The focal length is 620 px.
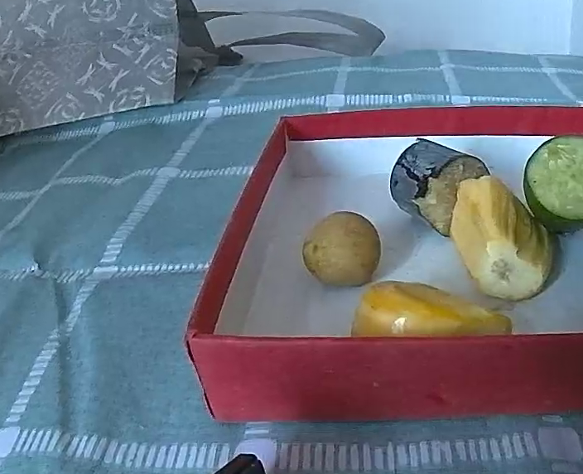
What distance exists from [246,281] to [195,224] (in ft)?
0.27

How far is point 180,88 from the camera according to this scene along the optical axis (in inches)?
19.47

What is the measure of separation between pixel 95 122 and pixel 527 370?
0.42 meters

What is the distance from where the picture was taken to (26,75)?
0.47 m

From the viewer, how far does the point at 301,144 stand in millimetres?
328

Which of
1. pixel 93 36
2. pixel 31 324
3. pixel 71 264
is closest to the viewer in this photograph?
pixel 31 324

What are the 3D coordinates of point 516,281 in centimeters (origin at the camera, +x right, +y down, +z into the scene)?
(7.9, 1.5, 20.8)

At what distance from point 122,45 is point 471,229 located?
35.8 centimetres

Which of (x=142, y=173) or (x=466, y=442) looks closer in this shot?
(x=466, y=442)

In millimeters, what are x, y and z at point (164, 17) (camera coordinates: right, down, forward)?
(-106, -172, 463)

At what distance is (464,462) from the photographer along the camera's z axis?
0.16m

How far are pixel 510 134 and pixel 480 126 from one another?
1.7cm

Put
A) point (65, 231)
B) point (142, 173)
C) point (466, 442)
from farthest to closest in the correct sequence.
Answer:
1. point (142, 173)
2. point (65, 231)
3. point (466, 442)

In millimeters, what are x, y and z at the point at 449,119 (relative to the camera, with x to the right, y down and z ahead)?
(81, -63, 317)

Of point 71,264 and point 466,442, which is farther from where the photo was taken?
point 71,264

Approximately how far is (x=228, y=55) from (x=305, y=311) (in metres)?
0.44

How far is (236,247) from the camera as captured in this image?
22.9 cm

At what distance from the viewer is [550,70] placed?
0.51 m

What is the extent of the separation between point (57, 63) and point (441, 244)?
1.199 feet

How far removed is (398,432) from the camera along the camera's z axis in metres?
0.17

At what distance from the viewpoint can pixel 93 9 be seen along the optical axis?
456 millimetres

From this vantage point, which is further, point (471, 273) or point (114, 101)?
point (114, 101)

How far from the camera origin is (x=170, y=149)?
0.41 m
